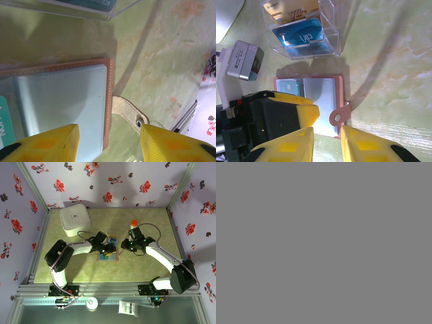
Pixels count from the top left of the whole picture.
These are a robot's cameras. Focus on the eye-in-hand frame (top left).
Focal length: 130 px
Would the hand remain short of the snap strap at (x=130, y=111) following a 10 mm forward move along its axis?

yes

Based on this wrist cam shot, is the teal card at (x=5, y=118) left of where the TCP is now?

yes

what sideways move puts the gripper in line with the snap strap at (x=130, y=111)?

right by 0.019 m

